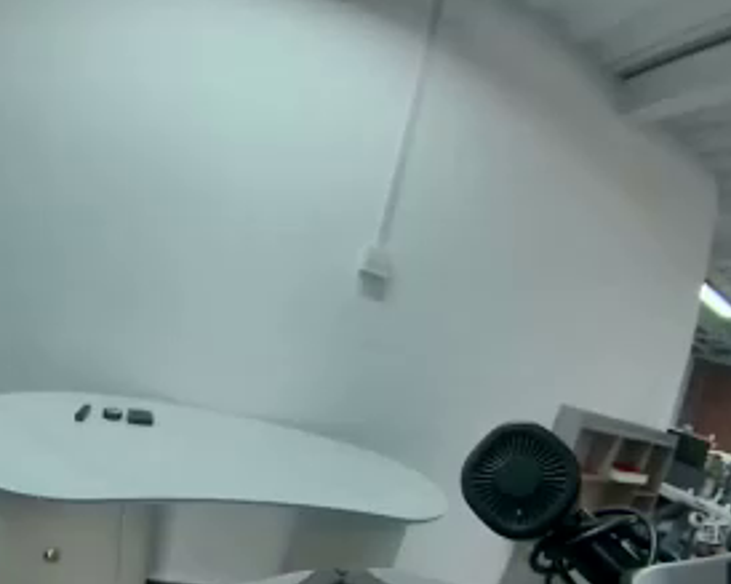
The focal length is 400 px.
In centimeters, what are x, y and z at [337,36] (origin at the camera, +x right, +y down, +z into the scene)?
(-7.9, -87.9, 130.9)

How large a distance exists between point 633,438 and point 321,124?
193.4 centimetres

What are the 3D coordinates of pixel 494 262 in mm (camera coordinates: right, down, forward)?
(487, -118, 1522)

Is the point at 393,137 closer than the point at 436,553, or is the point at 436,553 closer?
the point at 393,137

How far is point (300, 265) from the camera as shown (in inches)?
50.09

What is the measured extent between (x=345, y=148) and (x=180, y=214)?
565mm

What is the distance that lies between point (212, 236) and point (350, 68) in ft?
2.40

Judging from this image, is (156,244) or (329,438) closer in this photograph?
(156,244)

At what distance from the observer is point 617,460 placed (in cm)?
167.7

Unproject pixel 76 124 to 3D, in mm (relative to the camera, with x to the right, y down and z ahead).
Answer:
(-846, -547, 1033)

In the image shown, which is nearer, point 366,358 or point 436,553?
point 366,358

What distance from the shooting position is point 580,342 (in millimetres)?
1695

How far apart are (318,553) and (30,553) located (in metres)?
0.69

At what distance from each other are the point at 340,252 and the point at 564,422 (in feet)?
4.02

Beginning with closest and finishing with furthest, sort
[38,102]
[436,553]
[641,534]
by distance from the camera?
[641,534], [38,102], [436,553]

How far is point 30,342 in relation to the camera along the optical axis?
0.98 meters

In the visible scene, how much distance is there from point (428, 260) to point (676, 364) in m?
1.72

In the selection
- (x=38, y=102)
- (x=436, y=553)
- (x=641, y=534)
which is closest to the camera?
(x=641, y=534)

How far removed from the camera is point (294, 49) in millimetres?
1261

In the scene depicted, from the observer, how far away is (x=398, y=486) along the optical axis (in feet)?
3.25

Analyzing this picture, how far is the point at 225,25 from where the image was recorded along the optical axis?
1.18 m

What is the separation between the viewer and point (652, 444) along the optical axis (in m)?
1.77

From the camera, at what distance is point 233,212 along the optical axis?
3.939ft
